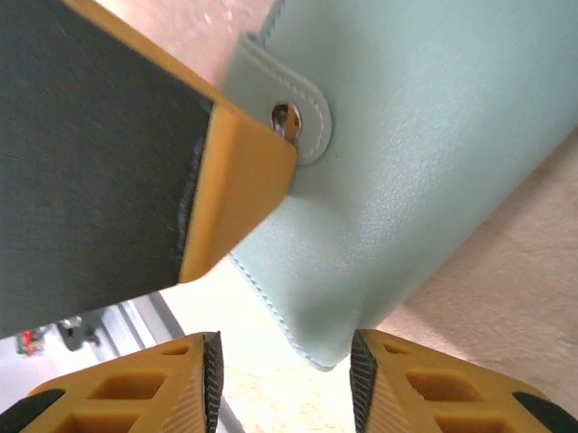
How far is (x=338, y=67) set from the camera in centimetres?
9.0

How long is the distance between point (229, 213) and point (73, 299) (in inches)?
1.22

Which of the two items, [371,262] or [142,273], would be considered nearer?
[142,273]

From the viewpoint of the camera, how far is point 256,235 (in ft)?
0.388

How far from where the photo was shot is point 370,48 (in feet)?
0.279

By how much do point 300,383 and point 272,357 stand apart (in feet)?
0.046

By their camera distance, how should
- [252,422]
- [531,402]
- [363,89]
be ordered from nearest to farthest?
[531,402] < [363,89] < [252,422]

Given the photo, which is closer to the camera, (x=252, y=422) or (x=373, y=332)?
(x=373, y=332)

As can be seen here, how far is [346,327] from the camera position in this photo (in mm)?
106

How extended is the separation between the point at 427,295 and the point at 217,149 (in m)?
0.071

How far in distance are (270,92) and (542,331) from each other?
0.088 meters

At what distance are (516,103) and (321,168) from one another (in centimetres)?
4.4

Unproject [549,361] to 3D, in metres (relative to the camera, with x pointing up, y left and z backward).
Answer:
(-0.033, -0.060, -0.087)

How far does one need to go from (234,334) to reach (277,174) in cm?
9.0

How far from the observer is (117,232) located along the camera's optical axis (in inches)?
2.45

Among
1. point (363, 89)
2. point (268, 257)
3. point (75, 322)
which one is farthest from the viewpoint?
point (75, 322)

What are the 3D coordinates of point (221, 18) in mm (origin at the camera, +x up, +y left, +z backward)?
(71, 24, -134)

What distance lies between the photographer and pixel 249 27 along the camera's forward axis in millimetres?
126

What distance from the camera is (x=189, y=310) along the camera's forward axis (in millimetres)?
172

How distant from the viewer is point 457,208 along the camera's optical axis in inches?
3.26

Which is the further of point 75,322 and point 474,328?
point 75,322

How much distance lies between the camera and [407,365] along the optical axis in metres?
0.073

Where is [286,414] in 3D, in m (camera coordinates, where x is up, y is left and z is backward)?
(-0.074, 0.001, -0.143)
